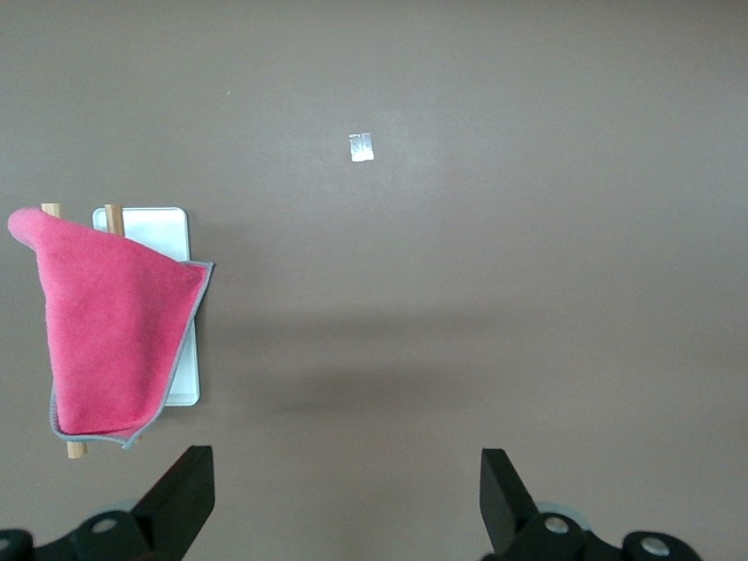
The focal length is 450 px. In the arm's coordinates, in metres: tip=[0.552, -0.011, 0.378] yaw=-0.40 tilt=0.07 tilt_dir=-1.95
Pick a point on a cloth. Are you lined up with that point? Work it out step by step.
Cloth: at (112, 332)
Where the gripper would land: (368, 284)
Offset right in the picture ~ -0.246 m
Offset up in the picture ~ -0.022 m
Picture right, in the arm's axes = (cos(yaw), sin(yaw)) = (cos(-0.40), sin(-0.40)) = (0.921, -0.389)
Picture up, in the arm's axes = (-sin(yaw), cos(yaw)) = (0.389, 0.921)
Move = offset right * picture right + offset up * picture up = -0.246 * (0.921, -0.389) + (-0.022) * (0.389, 0.921) = (-0.235, 0.075) m
New position = tip + move = (0.552, -0.011) + (-0.235, 0.075) = (0.317, 0.064) m
Distance to move = sqrt((-0.235)**2 + 0.075**2) = 0.247 m
Lined up (within 0.02 m)? 0.247 >= 0.02, so no
